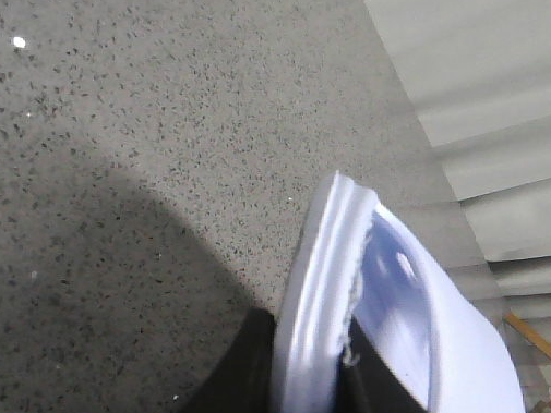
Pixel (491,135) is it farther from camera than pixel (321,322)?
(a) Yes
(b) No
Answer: a
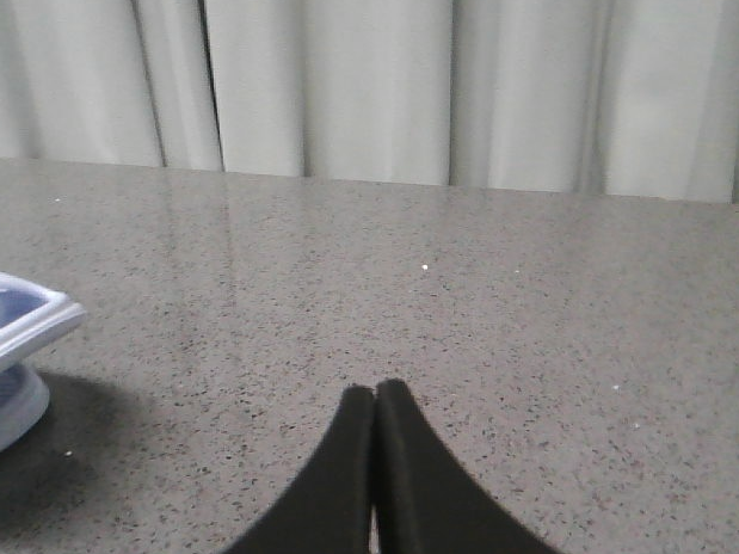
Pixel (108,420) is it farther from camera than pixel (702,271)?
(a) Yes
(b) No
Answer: b
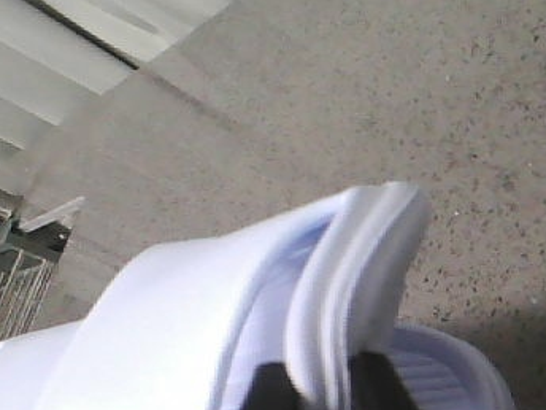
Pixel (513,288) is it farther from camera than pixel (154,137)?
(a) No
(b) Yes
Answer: a
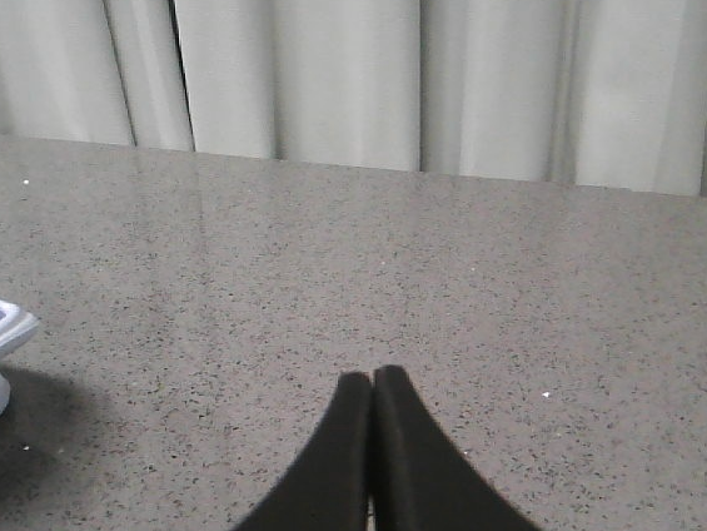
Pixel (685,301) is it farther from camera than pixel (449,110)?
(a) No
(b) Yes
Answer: a
